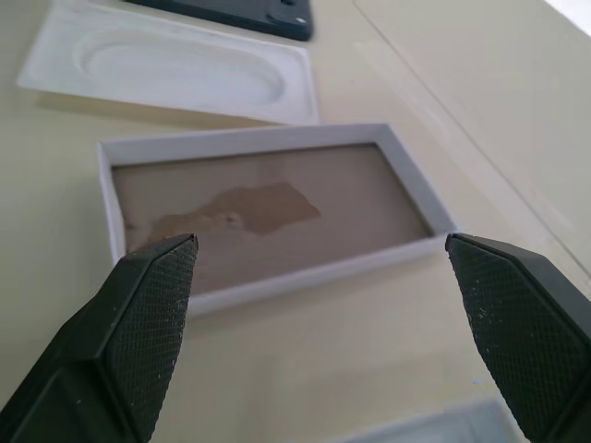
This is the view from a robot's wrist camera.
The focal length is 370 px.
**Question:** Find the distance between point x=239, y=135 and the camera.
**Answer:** 8.4 inches

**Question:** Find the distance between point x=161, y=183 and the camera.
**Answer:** 7.7 inches

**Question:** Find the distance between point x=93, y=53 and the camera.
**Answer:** 9.4 inches

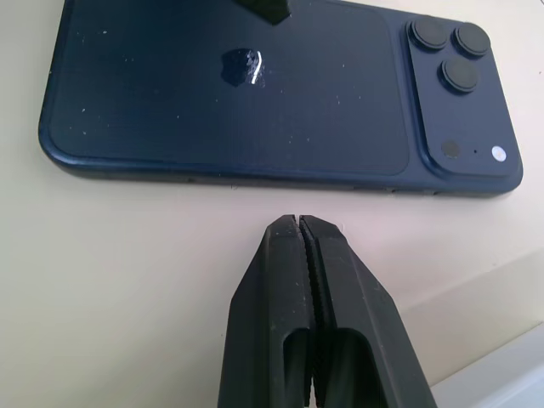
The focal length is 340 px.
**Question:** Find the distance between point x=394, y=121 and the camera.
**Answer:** 4.7 inches

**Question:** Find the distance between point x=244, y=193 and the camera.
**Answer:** 4.2 inches

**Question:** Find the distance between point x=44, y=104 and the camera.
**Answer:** 3.8 inches

